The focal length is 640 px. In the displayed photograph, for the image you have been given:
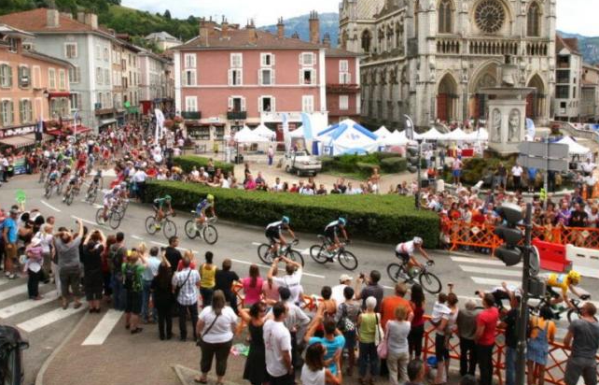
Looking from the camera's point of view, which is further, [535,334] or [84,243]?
[84,243]

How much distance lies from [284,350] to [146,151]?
34156 mm

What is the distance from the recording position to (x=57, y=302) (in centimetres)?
1439

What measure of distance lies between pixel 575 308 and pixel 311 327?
6045 mm

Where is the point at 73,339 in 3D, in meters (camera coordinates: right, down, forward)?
(-4.20, 2.73, 12.00)

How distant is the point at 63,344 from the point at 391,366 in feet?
19.8

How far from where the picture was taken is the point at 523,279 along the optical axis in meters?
8.29

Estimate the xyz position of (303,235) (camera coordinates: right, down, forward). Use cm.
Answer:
(14, 144, 2179)

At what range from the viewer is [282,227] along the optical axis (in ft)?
56.8

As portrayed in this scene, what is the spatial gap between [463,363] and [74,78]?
55.3 metres

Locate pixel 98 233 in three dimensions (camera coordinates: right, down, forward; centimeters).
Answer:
(-427, 86, 1371)

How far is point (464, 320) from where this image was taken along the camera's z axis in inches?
393

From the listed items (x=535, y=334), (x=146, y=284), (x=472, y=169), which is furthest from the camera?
(x=472, y=169)

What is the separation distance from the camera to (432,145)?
45967 mm

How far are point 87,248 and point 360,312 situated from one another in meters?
6.22

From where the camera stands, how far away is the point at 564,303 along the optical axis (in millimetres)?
13722

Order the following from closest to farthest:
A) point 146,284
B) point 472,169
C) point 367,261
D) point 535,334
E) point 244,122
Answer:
1. point 535,334
2. point 146,284
3. point 367,261
4. point 472,169
5. point 244,122

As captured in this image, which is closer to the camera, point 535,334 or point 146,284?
point 535,334

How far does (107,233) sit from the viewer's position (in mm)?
21553

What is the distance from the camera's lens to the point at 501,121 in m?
31.3

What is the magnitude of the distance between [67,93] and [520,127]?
3690 centimetres

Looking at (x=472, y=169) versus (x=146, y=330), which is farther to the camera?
(x=472, y=169)

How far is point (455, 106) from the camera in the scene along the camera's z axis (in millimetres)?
75358
